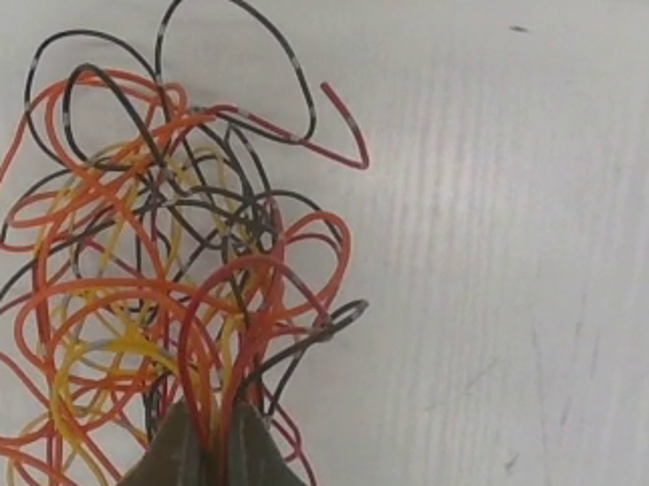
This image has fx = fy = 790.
### the depth at the point at 470,438?
(1) 0.162 meters (2) 0.786 meters (3) 0.464 meters (4) 0.274 meters
4

### What's the length of the vector from the point at 470,438 to the point at 430,245?
(1) 0.014 meters (2) 0.069 meters (3) 0.150 meters (4) 0.031 meters
2

### Depth reading at the point at 43,206?
(1) 0.476 meters (2) 0.869 meters (3) 1.585 meters (4) 0.261 meters
4

### Less than 0.5 meters between the lens and the point at 325,73?
(1) Yes (2) No
1

### What is the distance between the camera and the point at 567,204?
(1) 0.267 meters (2) 0.560 meters
1

